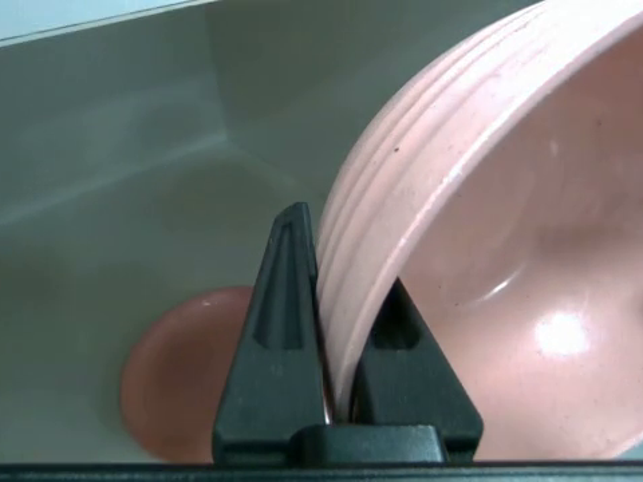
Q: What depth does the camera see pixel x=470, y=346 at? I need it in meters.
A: roughly 0.15 meters
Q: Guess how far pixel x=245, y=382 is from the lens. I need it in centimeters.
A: roughly 7 centimeters
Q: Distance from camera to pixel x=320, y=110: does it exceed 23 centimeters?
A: yes
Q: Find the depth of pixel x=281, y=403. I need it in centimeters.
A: roughly 6 centimeters
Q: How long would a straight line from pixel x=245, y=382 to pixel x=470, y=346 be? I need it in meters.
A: roughly 0.11 meters
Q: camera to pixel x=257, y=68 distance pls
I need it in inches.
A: roughly 19 inches
